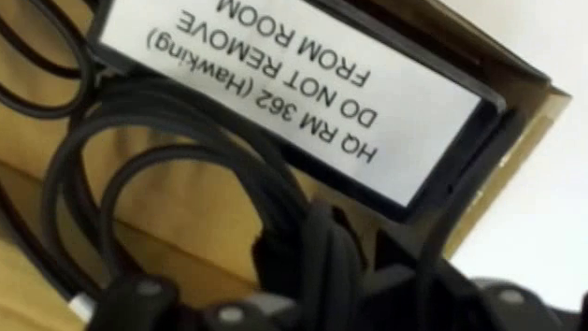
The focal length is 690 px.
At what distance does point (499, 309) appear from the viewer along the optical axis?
12.4 cm

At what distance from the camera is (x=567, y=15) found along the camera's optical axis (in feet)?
0.877

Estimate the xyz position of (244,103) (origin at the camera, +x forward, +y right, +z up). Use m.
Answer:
(0.190, -0.014, 0.017)

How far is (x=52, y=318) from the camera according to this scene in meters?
0.196

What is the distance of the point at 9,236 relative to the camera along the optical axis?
0.191 m

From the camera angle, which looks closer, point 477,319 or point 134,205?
point 477,319

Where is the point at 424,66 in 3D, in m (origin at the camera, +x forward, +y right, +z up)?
(0.188, 0.035, 0.026)

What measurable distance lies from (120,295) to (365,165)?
0.093 m

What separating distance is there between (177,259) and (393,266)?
0.124 m

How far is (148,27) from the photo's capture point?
7.17 inches

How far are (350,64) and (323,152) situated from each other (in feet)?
0.085

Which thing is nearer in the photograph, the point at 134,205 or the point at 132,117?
the point at 132,117

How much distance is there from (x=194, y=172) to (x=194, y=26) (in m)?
0.080

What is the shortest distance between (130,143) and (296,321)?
13.2 cm

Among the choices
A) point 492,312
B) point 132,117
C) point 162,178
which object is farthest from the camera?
point 162,178

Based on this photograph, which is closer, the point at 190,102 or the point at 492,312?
the point at 492,312

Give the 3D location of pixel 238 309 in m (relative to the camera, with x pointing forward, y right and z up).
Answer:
(0.120, -0.010, -0.026)

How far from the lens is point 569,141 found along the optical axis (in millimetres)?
286

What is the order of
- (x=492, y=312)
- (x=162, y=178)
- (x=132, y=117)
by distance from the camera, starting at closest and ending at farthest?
(x=492, y=312) < (x=132, y=117) < (x=162, y=178)

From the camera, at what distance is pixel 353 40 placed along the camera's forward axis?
0.184m

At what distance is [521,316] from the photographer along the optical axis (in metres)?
0.122

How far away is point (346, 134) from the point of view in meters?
0.194

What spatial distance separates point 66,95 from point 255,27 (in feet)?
0.308
